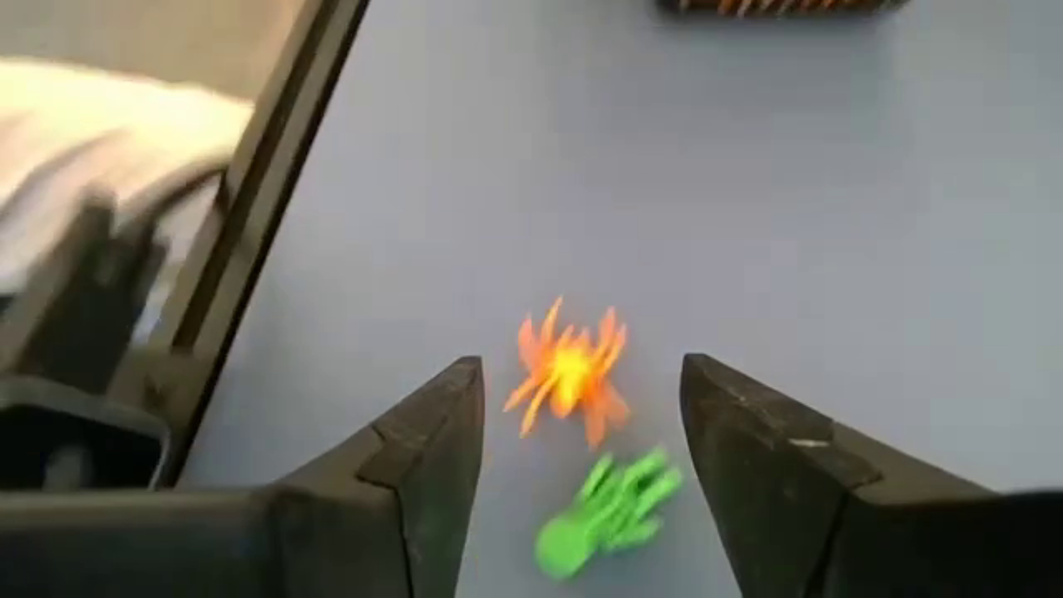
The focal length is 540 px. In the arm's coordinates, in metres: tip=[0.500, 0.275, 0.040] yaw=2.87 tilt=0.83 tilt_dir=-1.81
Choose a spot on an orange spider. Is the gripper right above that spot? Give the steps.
Orange spider: at (568, 374)
Going straight down, the gripper lands at: (575, 424)
Gap right in the image ≈ -0.001 m
Gap up in the image ≈ 0.012 m
Image right, in the arm's axes = (cos(yaw), sin(yaw)) = (cos(2.87), sin(2.87)) = (-0.963, 0.268)
Image up, in the arm's axes = (-sin(yaw), cos(yaw)) = (-0.268, -0.963)
Move = gap right · image right + gap up · image up = -0.001 · (-0.963, 0.268) + 0.012 · (-0.268, -0.963) = (-0.002, -0.012) m
Goal = tip + move = (0.500, 0.275) + (-0.002, -0.012) = (0.498, 0.263) m
Distance to move = √((-0.002)² + (-0.012)²) = 0.012 m
Lined up (within 0.02 m)? 0.012 < 0.02, so yes
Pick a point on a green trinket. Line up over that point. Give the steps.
Green trinket: at (610, 505)
Going straight down, the gripper lands at: (575, 424)
Gap right in the image ≈ 0.007 m
Gap up in the image ≈ -0.020 m
Image right, in the arm's axes = (cos(yaw), sin(yaw)) = (cos(2.87), sin(2.87)) = (-0.963, 0.268)
Image up, in the arm's axes = (-sin(yaw), cos(yaw)) = (-0.268, -0.963)
Move = gap right · image right + gap up · image up = 0.007 · (-0.963, 0.268) + (-0.020) · (-0.268, -0.963) = (-0.001, 0.021) m
Goal = tip + move = (0.500, 0.275) + (-0.001, 0.021) = (0.499, 0.296) m
Distance to move = √((-0.001)² + 0.021²) = 0.021 m
Lined up before the move (within 0.02 m)? 0.021 ≥ 0.02, so no
